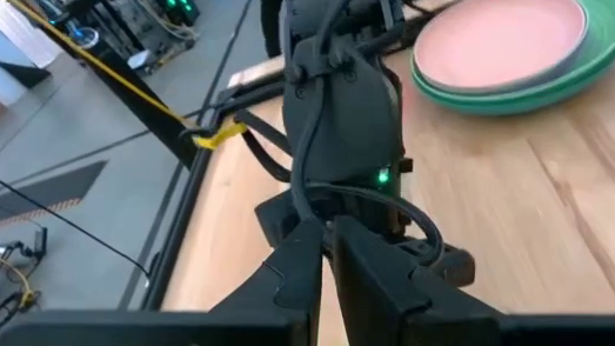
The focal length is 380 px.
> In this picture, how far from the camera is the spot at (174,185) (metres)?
Looks like 2.69 m.
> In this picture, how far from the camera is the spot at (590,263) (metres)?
Looks like 0.33 m.
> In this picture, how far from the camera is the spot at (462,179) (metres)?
Looks like 0.45 m.
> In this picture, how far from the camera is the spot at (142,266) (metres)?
Looks like 2.19 m.
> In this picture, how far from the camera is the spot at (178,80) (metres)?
Looks like 4.13 m.
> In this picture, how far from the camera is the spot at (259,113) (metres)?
Looks like 0.78 m.
